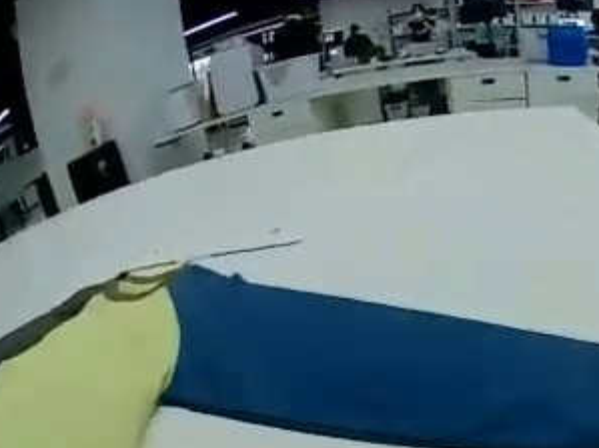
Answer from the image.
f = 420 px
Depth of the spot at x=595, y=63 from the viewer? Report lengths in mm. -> 1820 mm
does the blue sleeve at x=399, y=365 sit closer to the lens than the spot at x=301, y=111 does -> yes
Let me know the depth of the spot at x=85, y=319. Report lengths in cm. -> 43.5 cm
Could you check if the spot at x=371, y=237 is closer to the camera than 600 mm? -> yes
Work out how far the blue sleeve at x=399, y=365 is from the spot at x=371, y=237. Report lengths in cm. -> 19.3 cm
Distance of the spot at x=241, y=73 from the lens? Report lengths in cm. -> 243.5 cm
